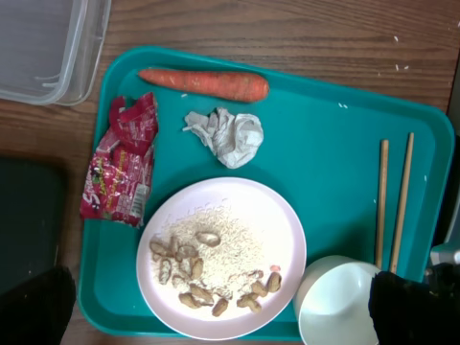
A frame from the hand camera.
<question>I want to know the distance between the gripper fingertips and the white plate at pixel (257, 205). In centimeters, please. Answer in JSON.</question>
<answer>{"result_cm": 25.2}</answer>
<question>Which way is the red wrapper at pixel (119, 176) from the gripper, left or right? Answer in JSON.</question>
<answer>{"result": "left"}</answer>
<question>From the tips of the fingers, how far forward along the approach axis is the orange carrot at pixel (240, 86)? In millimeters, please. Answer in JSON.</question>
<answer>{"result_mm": 241}</answer>
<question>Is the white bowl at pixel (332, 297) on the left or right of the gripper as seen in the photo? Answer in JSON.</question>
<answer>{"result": "right"}</answer>
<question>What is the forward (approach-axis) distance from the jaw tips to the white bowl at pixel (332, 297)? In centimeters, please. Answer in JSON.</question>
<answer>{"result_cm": 20.8}</answer>
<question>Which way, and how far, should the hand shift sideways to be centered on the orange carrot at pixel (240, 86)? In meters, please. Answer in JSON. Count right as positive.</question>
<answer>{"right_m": 0.017}</answer>
